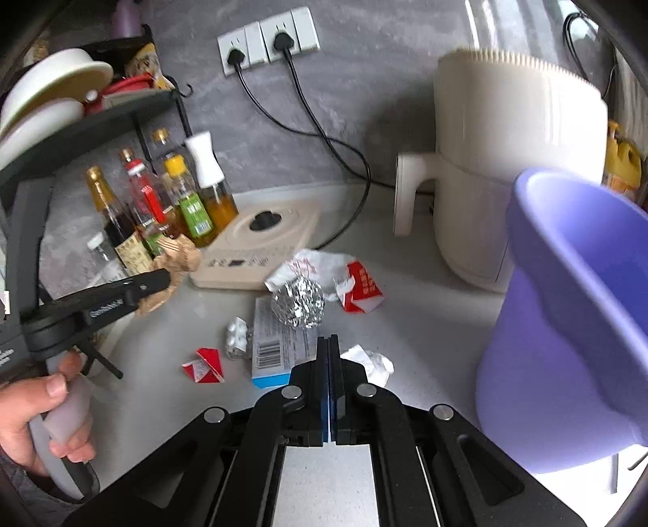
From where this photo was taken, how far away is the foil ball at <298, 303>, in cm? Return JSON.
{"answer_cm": 20.8}
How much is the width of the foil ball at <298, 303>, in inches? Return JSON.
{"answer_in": 1.9}
